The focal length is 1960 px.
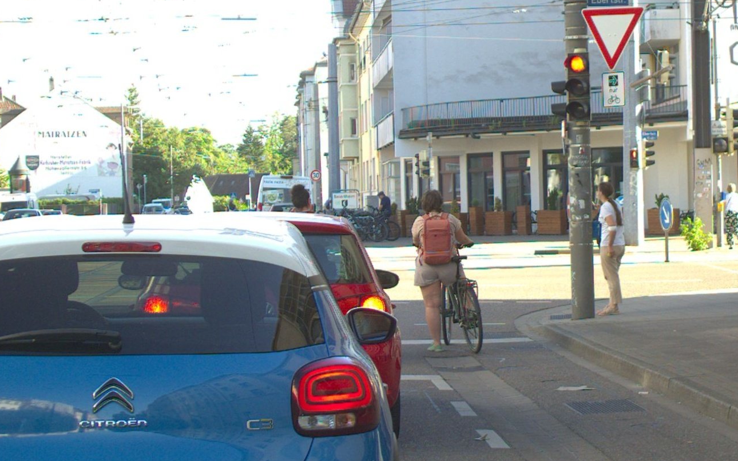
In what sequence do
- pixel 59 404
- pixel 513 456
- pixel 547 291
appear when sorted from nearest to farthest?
pixel 59 404, pixel 513 456, pixel 547 291

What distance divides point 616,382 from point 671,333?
343 centimetres

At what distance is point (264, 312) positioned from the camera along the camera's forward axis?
19.0 ft

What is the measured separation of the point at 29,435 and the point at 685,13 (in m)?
61.2

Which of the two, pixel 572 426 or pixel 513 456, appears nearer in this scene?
pixel 513 456

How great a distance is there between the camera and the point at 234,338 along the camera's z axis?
578cm

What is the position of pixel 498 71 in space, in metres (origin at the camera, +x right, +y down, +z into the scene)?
(4.90, -5.98, 73.90)

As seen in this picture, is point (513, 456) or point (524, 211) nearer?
point (513, 456)

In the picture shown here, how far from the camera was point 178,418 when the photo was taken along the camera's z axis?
563 centimetres

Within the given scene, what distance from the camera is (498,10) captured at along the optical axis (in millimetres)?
73908

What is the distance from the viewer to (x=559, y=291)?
30.4 meters

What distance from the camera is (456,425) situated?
1366 centimetres

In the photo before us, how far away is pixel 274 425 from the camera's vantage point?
5.65 meters

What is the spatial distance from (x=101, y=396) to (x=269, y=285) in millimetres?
641

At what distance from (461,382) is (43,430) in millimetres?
11688

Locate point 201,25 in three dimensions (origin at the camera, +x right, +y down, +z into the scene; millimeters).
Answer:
(-3891, -4746, 45674)

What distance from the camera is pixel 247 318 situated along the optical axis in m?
5.66

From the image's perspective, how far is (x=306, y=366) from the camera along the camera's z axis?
19.1ft

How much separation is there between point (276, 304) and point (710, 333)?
14.2 metres

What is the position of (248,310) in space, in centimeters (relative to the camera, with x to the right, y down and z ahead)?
(-36, 24, 586)

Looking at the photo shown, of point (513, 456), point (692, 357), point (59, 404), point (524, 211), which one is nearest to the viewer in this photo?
point (59, 404)

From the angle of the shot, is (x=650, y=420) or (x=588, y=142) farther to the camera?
(x=588, y=142)

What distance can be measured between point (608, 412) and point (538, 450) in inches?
82.6
